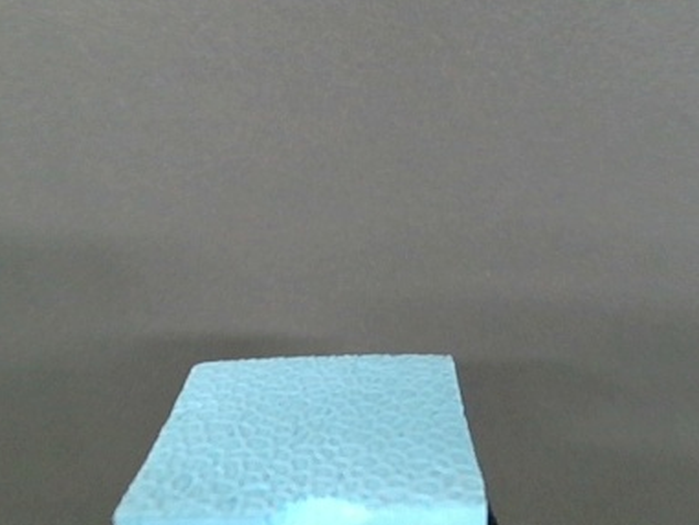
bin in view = No
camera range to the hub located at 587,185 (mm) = Not in the image
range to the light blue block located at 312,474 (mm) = 117
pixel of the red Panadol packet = No red Panadol packet in this image
